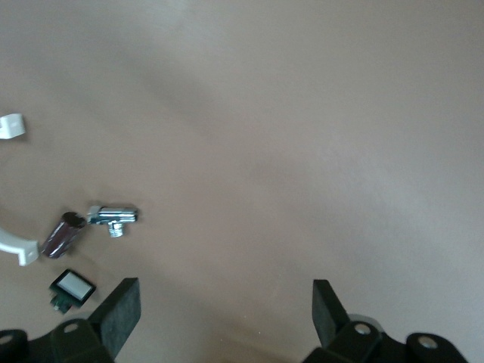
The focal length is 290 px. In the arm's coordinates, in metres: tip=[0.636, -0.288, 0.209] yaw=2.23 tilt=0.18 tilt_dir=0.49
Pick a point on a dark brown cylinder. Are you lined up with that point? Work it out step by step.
Dark brown cylinder: at (62, 235)
Spot straight below the gripper: (241, 188)
Error right in the image: about -0.231 m
Error up in the image: about -0.053 m
Image right, in the arm's axes = (cos(yaw), sin(yaw)) = (cos(2.23), sin(2.23)) = (-0.612, 0.790)
Image up, in the arm's axes = (-sin(yaw), cos(yaw)) = (-0.790, -0.612)
Move = error right * image right + error up * image up = -0.231 * (-0.612, 0.790) + (-0.053) * (-0.790, -0.612) = (0.183, -0.150) m
New position = tip + move = (0.636, -0.288) + (0.183, -0.150) = (0.819, -0.438) m
Distance to move = sqrt(0.183^2 + (-0.150)^2) = 0.237 m
Lined up (within 0.02 m)? 0.237 >= 0.02, so no
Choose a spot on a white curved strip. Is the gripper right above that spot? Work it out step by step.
White curved strip: at (11, 124)
Spot straight below the gripper: (241, 188)
Error right in the image: about -0.270 m
Error up in the image: about 0.087 m
Image right, in the arm's axes = (cos(yaw), sin(yaw)) = (cos(2.23), sin(2.23)) = (-0.612, 0.790)
Image up, in the arm's axes = (-sin(yaw), cos(yaw)) = (-0.790, -0.612)
Move = error right * image right + error up * image up = -0.270 * (-0.612, 0.790) + 0.087 * (-0.790, -0.612) = (0.097, -0.267) m
New position = tip + move = (0.636, -0.288) + (0.097, -0.267) = (0.733, -0.555) m
Distance to move = sqrt(0.097^2 + (-0.267)^2) = 0.284 m
Lined up (within 0.02 m)? 0.284 >= 0.02, so no
